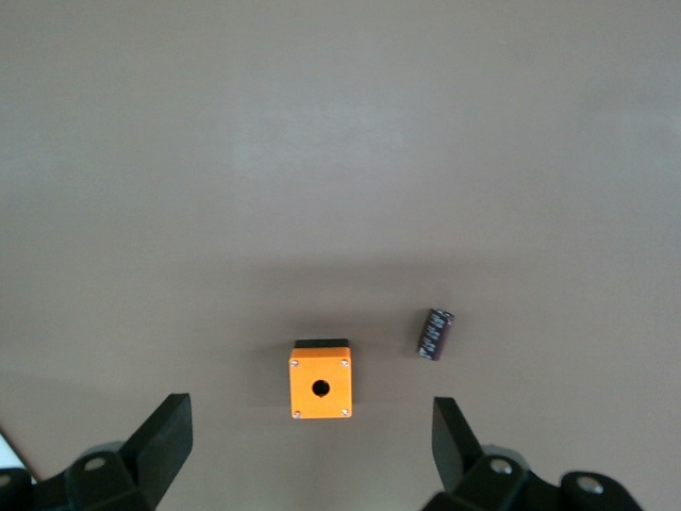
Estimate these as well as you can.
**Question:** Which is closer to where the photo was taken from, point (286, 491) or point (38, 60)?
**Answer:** That's point (38, 60).

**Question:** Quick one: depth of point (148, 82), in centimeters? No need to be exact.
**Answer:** 49 centimeters from the camera.

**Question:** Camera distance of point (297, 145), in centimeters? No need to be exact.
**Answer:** It's roughly 50 centimeters from the lens.

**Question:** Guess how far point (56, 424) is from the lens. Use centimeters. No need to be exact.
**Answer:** The depth is 56 centimeters.

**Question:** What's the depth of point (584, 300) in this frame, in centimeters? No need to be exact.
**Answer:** 53 centimeters, roughly.

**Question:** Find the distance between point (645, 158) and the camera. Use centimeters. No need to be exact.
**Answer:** The camera is 51 centimeters from point (645, 158).

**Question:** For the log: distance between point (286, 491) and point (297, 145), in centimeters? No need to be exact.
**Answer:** Estimated: 47 centimeters.

